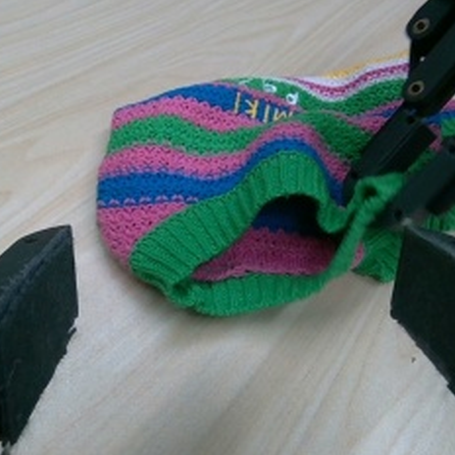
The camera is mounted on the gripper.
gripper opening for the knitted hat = 118 millimetres
